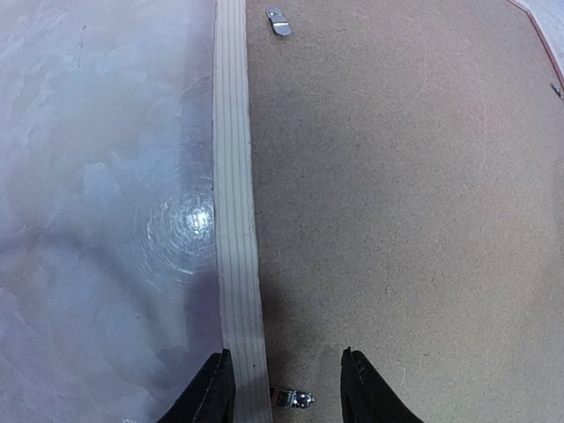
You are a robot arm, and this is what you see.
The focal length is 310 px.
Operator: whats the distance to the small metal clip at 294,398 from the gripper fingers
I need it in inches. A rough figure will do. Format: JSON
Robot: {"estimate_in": 1}
